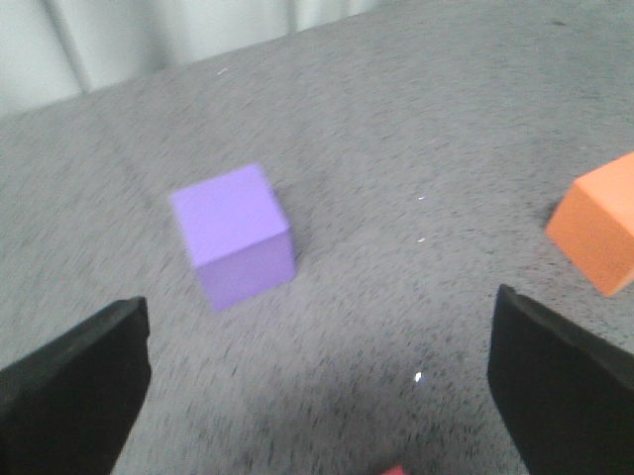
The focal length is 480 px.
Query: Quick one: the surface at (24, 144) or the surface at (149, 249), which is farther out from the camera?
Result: The surface at (24, 144)
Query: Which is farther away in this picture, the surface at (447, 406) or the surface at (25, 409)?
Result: The surface at (447, 406)
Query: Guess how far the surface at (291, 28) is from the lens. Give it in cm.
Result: 52.3 cm
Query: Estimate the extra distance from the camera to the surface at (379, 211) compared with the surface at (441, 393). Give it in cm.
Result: 8.4 cm
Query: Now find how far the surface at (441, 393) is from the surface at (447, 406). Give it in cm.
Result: 0.8 cm
